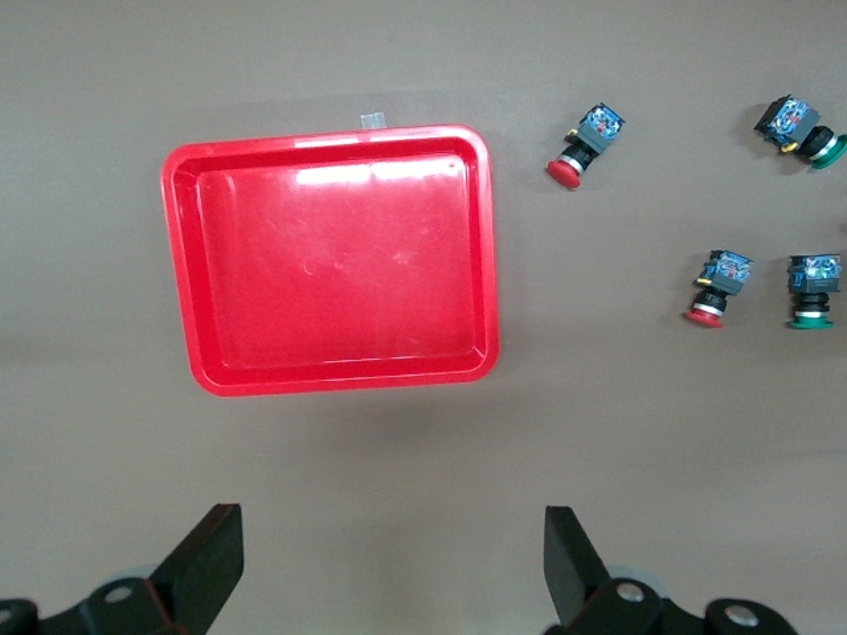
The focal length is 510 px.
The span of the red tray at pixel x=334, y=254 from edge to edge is 32.7 cm.
